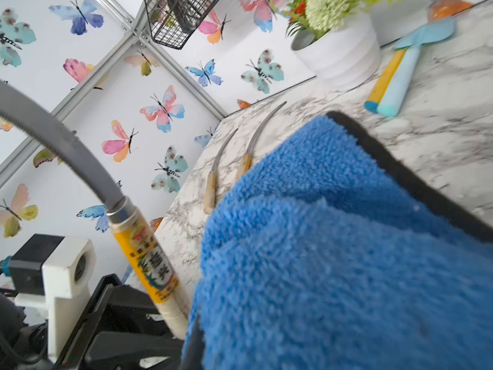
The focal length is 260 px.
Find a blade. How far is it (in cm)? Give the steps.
Pixel: (276, 109)
Opposite edges: (246, 152), (278, 105)
Apparent size = sqrt((278 - 246)^2 + (152 - 105)^2) = 57 px
Actual size: about 14.0 cm
Depth = focal length * actual size / apparent size = 260 * 14.0 / 57 = 63.9 cm
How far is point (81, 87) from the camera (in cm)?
71.4
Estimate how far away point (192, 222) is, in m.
0.610
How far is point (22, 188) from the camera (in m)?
0.658
